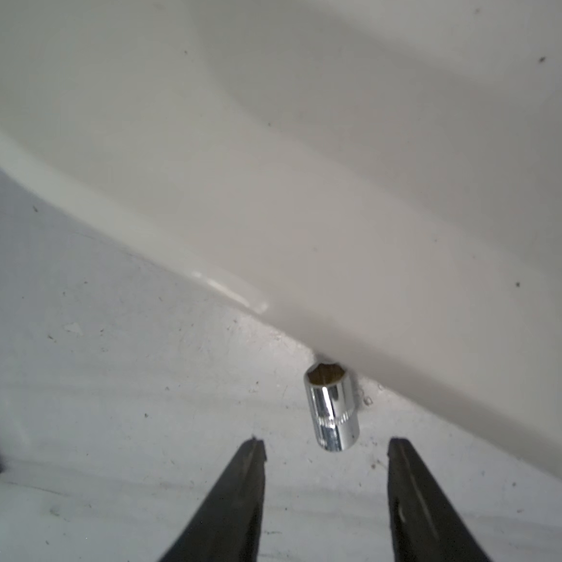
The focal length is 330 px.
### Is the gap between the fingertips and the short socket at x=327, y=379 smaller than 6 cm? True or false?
true

